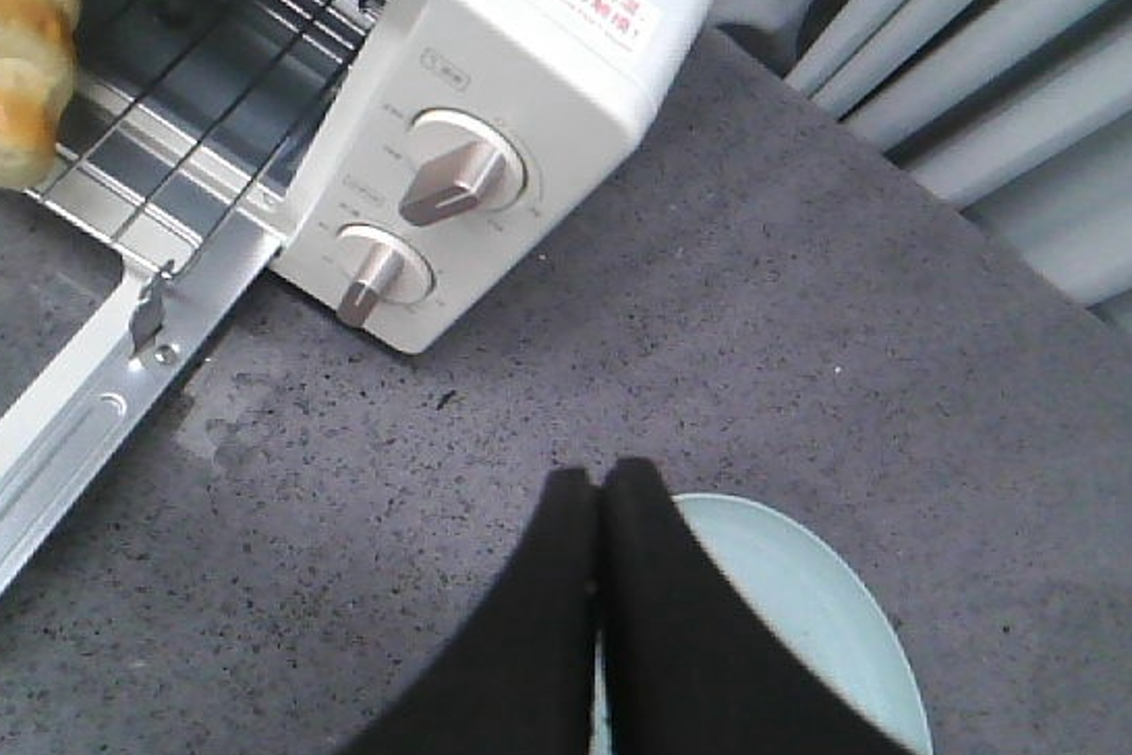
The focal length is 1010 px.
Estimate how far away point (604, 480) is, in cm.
41.9
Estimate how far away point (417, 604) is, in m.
0.385
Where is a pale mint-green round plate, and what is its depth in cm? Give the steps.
Location: (793, 577)
Endpoints: (705, 493), (923, 712)
Size in the image = √((923 − 705)² + (712 − 493)²) = 309 px
Physical size ≈ 13.4 cm
Distance = focal length × physical size / size in the image = 1010 × 13.4 / 309 = 43.8 cm
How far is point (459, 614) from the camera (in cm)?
39.1
